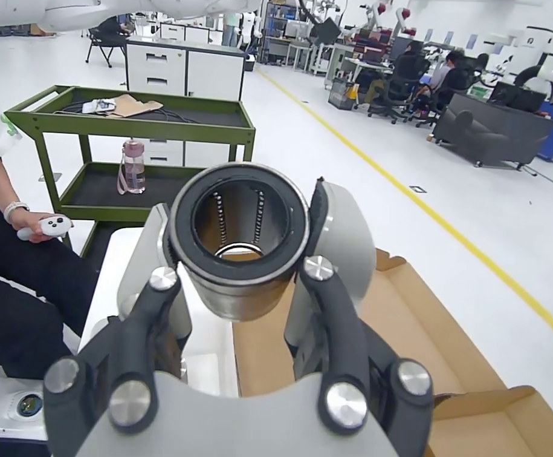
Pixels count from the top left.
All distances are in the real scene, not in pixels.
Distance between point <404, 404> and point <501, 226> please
2.7 m.
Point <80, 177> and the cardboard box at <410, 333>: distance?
1.2 m.
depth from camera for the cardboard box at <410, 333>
0.6 m.
